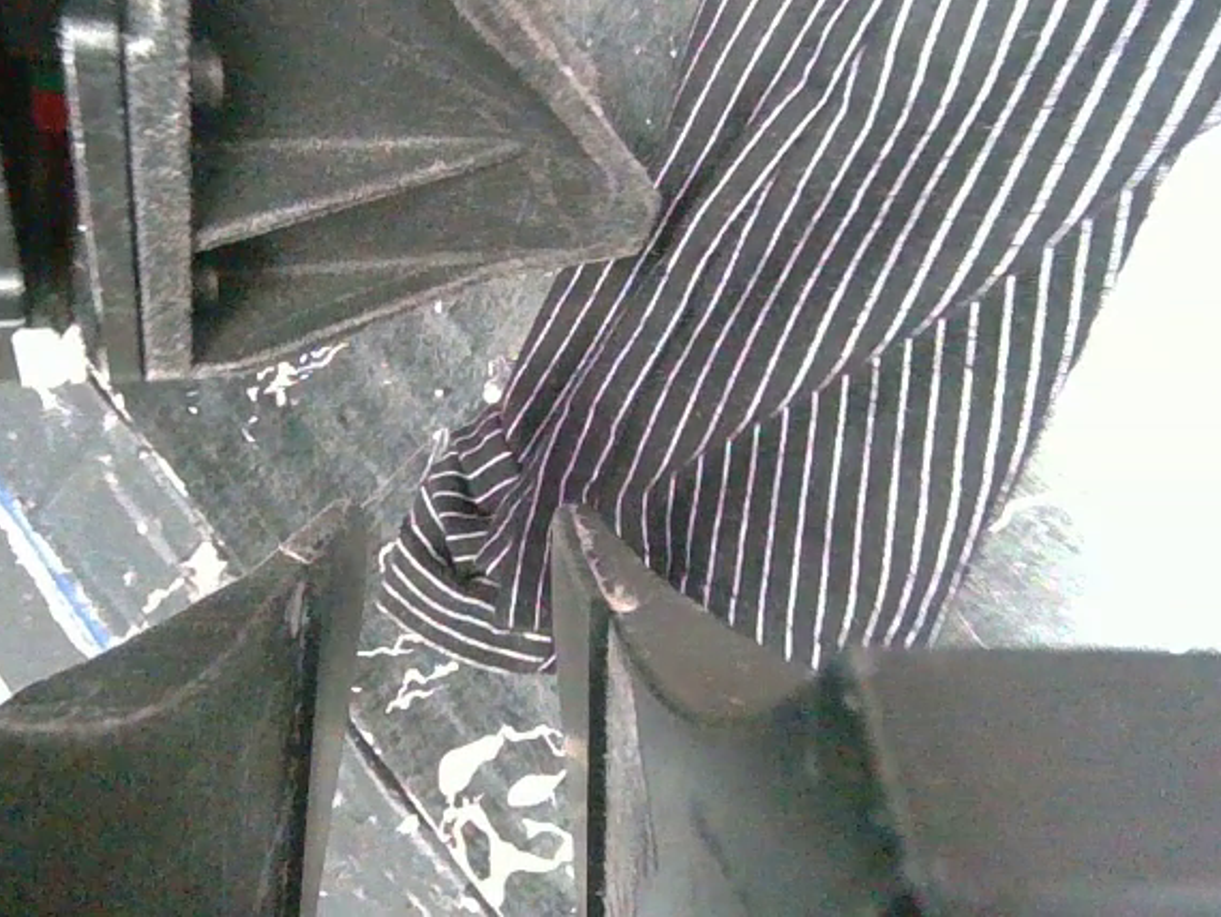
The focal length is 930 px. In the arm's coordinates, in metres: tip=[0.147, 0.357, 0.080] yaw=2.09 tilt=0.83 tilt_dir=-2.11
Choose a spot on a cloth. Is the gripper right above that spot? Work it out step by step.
Cloth: pixel (971, 48)
Spot straight below the gripper: (565, 464)
Offset right in the picture ~ 0.069 m
Offset up in the picture ~ 0.072 m
Picture right, in the arm's axes = (cos(yaw), sin(yaw)) = (cos(2.09), sin(2.09)) = (-0.496, 0.868)
Picture up, in the arm's axes = (-sin(yaw), cos(yaw)) = (-0.868, -0.496)
Move = offset right * picture right + offset up * picture up = 0.069 * (-0.496, 0.868) + 0.072 * (-0.868, -0.496) = (-0.097, 0.024) m
New position = tip + move = (0.147, 0.357) + (-0.097, 0.024) = (0.050, 0.381) m
Length of the move = sqrt((-0.097)**2 + 0.024**2) = 0.100 m
Lined up (within 0.02 m)? 0.100 >= 0.02, so no
